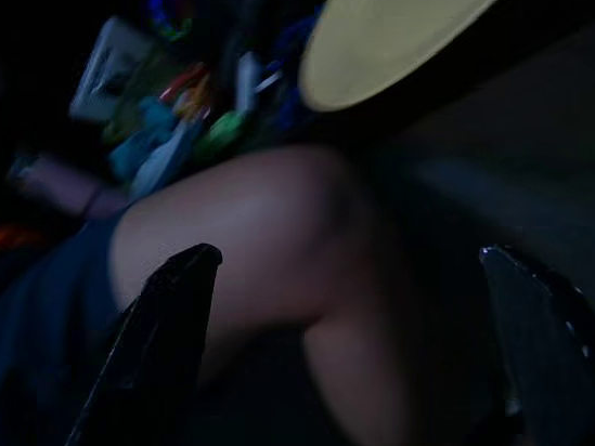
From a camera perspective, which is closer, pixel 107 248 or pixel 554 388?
pixel 554 388

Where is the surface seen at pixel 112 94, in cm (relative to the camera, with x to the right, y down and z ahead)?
(-34.2, -23.7, 81.5)

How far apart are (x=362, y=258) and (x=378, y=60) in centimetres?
13.1

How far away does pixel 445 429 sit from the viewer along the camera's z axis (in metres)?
0.38

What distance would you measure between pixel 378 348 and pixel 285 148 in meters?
0.16

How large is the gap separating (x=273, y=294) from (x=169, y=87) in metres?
0.63

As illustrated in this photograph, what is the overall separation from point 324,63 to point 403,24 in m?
0.07

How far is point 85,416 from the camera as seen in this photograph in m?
0.07

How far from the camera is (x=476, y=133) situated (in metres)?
0.31

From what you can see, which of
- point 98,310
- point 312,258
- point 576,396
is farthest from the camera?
point 98,310

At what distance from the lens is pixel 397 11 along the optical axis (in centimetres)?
26.4

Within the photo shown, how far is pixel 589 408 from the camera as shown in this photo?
6.6 cm

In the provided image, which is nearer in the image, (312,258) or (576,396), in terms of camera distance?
(576,396)

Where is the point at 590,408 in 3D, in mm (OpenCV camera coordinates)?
(45, 29, 66)

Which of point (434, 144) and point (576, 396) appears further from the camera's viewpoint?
point (434, 144)

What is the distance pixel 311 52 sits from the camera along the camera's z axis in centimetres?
31.7

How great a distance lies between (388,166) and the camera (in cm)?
36.5

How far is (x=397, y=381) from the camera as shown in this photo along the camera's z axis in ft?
1.11

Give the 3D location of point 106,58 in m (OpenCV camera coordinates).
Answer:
(-0.336, -0.290, 0.776)

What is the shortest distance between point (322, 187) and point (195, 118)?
0.44 m

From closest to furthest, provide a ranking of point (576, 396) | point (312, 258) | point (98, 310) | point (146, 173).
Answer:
point (576, 396), point (312, 258), point (98, 310), point (146, 173)

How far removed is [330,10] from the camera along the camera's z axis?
32.9 centimetres
